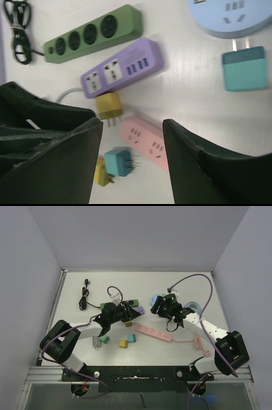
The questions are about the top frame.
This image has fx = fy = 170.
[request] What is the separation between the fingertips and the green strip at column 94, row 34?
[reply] 0.21m
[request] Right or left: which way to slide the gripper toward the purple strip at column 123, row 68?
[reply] Left
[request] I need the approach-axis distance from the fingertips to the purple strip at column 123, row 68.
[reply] 0.13m
